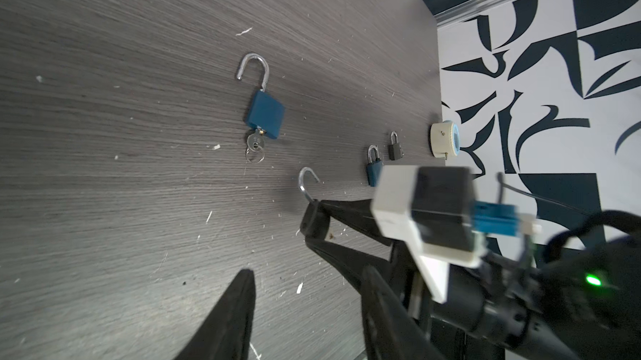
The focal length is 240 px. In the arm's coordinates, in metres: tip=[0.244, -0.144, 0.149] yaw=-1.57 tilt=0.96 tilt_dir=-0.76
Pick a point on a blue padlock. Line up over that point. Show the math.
Blue padlock: at (266, 112)
Where the gripper would land: (178, 237)
Offset right in the picture: about 0.070 m
Offset up in the picture: about 0.107 m
Picture right, in the arm's axes = (cos(yaw), sin(yaw)) = (cos(-1.57), sin(-1.57)) = (0.001, -1.000)
Picture up, in the arm's axes = (-sin(yaw), cos(yaw)) = (1.000, 0.001)
Move = offset right * picture right + offset up * picture up = 0.070 * (0.001, -1.000) + 0.107 * (1.000, 0.001) = (0.107, -0.070) m
Goal = tip + move = (0.244, -0.144) + (0.107, -0.070) = (0.351, -0.214) m
Distance to move = sqrt(0.107^2 + (-0.070)^2) = 0.128 m
Lined up already (within 0.02 m)? 0.128 >= 0.02, so no
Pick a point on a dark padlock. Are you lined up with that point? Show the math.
Dark padlock: at (395, 151)
Where the gripper would land: (178, 237)
Offset right in the picture: about 0.374 m
Offset up in the picture: about 0.101 m
Picture right, in the arm's axes = (cos(yaw), sin(yaw)) = (cos(-1.57), sin(-1.57)) = (0.001, -1.000)
Picture up, in the arm's axes = (-sin(yaw), cos(yaw)) = (1.000, 0.001)
Move = offset right * picture right + offset up * picture up = 0.374 * (0.001, -1.000) + 0.101 * (1.000, 0.001) = (0.101, -0.374) m
Goal = tip + move = (0.244, -0.144) + (0.101, -0.374) = (0.345, -0.518) m
Distance to move = sqrt(0.101^2 + (-0.374)^2) = 0.387 m
Lined up (within 0.02 m)? 0.387 >= 0.02, so no
